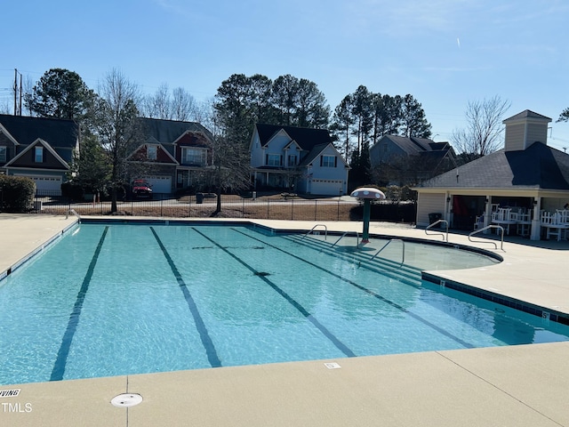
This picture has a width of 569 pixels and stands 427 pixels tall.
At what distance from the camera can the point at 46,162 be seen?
35781mm

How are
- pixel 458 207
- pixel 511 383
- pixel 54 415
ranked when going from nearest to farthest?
1. pixel 54 415
2. pixel 511 383
3. pixel 458 207

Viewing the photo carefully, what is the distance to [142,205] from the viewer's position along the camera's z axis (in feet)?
101

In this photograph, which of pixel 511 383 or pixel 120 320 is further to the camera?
pixel 120 320

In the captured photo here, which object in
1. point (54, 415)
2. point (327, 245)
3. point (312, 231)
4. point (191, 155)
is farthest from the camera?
point (191, 155)

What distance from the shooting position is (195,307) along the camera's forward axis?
8.37 meters

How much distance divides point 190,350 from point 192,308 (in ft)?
6.81

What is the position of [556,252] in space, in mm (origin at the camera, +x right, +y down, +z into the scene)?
(9392, 1337, 15344)

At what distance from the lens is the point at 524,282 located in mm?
9414

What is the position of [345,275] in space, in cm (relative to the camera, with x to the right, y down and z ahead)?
(163, 165, 1187)

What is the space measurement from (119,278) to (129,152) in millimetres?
24544

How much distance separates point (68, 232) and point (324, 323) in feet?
47.3

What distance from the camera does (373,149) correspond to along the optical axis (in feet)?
180

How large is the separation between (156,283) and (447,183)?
18.2 m

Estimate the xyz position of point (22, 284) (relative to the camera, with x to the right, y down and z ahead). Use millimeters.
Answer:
(-5657, 1527, 9586)

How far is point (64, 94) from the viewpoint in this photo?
51750 millimetres

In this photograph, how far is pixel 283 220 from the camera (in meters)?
27.7

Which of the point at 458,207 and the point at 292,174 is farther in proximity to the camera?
the point at 292,174

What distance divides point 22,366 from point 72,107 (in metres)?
53.2

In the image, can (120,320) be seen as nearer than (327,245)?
Yes

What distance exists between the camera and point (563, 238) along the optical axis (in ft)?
65.0

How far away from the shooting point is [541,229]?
20.2 m

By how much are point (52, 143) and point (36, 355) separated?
37643 millimetres
